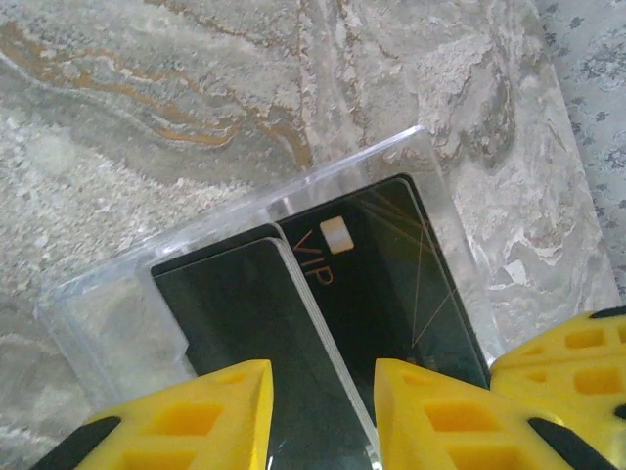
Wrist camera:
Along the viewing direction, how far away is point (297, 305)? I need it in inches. About 4.2 inches.
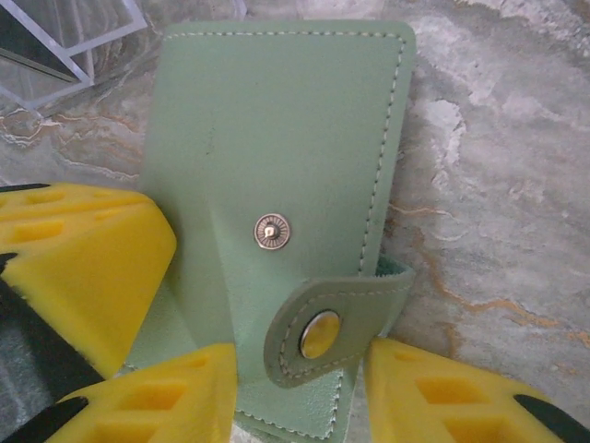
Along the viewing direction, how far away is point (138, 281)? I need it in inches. About 3.7 inches.
